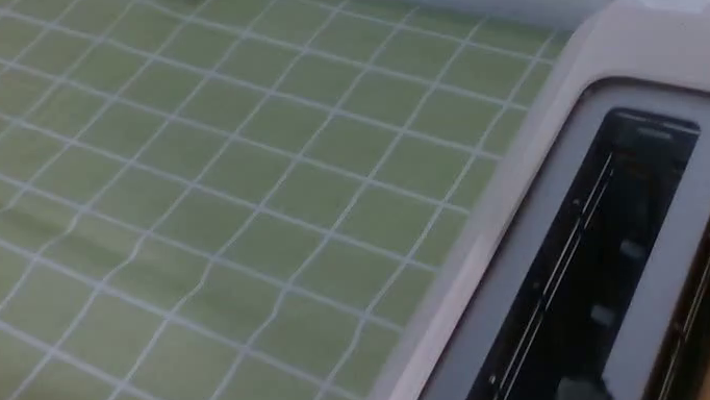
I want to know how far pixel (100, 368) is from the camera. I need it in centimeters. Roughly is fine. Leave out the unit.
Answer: 50
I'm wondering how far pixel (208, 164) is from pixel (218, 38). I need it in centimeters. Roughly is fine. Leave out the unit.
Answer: 12
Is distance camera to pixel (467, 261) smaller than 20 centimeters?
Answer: No.
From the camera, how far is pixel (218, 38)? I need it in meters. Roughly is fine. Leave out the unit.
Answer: 0.66
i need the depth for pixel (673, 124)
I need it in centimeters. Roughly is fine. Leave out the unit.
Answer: 29
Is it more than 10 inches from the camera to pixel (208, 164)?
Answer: Yes.
